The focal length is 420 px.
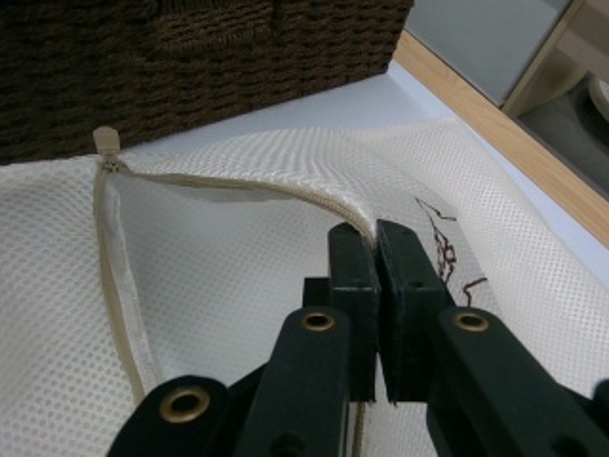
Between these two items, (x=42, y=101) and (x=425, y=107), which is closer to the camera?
(x=42, y=101)

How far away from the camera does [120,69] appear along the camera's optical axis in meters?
0.248

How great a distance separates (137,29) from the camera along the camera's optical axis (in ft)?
0.774

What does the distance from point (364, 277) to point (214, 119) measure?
0.875 feet

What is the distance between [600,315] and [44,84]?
0.370 m

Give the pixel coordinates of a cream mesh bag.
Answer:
(33, 315)

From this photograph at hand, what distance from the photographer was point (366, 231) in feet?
0.352

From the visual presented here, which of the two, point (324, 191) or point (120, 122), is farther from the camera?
point (120, 122)

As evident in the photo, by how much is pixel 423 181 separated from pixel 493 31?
1271 millimetres

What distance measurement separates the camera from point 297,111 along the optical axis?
1.146ft

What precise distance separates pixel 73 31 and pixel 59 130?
6.2 cm

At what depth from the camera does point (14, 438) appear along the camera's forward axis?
0.167m

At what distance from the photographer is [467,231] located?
30.1cm

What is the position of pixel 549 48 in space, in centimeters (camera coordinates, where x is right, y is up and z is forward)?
(75.0, 55.1, 120.9)

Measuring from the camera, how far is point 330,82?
0.366 m

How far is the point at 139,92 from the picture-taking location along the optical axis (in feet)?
0.872

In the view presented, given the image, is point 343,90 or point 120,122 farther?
point 343,90

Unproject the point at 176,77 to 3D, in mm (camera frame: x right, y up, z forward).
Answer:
(-83, 98, 273)
